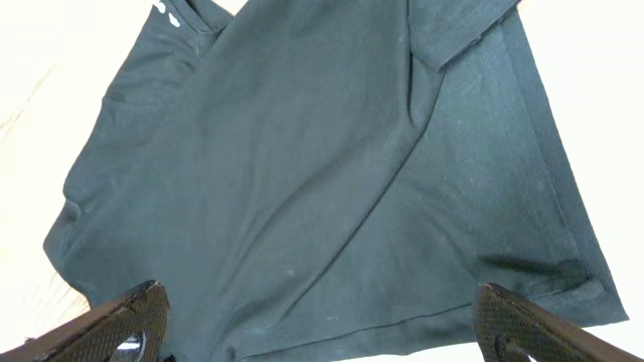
Am I, at my fingertips, closer than 48cm to the dark fabric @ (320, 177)?
[a] No
[b] Yes
Answer: b
